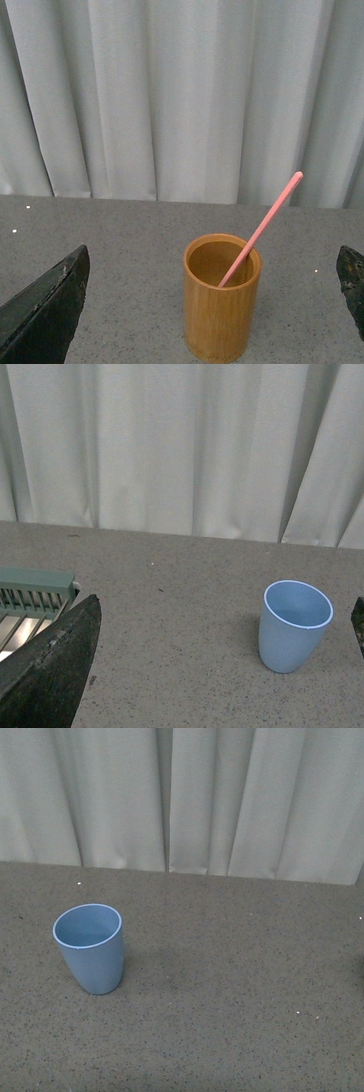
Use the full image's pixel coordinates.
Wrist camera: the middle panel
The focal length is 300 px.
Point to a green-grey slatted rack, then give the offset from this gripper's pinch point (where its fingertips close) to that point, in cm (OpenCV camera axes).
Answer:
(16, 592), offset (-29.3, 5.8, 41.6)

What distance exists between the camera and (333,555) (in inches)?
24.35

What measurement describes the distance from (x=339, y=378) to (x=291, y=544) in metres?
0.318

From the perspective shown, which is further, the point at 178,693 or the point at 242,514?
the point at 242,514

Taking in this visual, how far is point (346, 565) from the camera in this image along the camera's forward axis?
1.941 feet

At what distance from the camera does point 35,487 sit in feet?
2.113

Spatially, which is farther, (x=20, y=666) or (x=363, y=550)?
(x=363, y=550)

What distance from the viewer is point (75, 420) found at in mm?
574

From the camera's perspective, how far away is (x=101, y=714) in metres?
0.333

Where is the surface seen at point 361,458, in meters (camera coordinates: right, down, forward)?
(0.336, -0.163, 0.550)

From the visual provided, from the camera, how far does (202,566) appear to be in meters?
0.566

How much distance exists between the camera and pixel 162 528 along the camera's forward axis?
2.162 feet

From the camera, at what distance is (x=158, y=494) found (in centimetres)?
61.3

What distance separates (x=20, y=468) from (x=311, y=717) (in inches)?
26.85

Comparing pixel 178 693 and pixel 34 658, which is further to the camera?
pixel 178 693

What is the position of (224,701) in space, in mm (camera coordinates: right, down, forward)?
(50, 183, 348)

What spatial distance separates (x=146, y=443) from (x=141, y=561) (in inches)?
8.61

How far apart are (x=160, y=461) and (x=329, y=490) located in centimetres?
33.1
